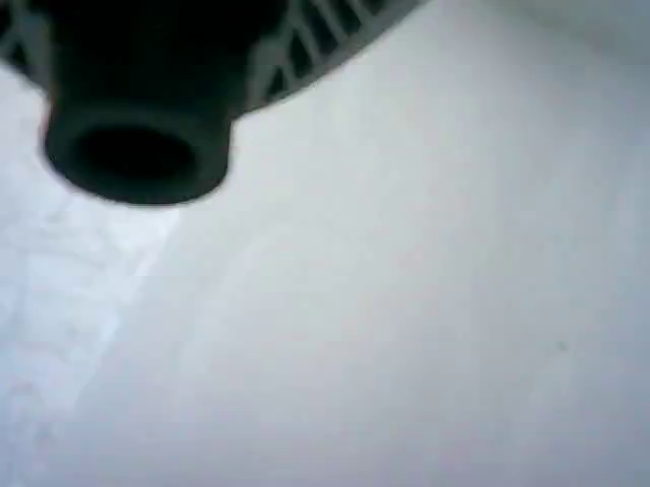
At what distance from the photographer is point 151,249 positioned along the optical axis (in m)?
0.232

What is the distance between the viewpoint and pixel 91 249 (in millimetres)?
230

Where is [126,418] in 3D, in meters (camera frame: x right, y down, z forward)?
(-0.104, 0.099, 0.251)

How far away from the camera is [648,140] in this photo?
0.233m

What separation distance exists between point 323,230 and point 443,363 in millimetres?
100

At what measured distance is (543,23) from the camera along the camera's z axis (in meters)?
0.219

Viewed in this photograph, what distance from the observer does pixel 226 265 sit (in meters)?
0.236

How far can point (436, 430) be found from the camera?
262mm

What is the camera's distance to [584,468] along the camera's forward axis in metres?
0.272

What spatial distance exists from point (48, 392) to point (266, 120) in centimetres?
18.4

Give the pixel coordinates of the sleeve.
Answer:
(138, 152)

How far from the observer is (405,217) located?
23.5cm

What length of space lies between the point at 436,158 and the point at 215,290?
0.130m

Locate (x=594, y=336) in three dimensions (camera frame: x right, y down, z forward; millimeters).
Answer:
(151, 55, 254)

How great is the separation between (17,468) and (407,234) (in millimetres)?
250
